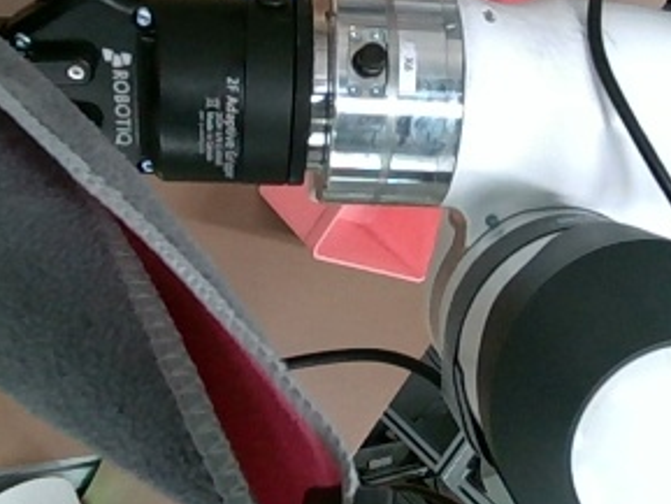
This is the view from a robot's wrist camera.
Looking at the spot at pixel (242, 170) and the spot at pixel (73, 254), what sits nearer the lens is the spot at pixel (73, 254).
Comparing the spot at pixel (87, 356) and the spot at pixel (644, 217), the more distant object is the spot at pixel (644, 217).
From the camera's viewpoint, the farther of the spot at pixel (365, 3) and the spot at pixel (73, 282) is the spot at pixel (365, 3).
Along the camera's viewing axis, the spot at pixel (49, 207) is 0.210 m out.
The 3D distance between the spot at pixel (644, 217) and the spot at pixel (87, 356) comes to 0.250 m.
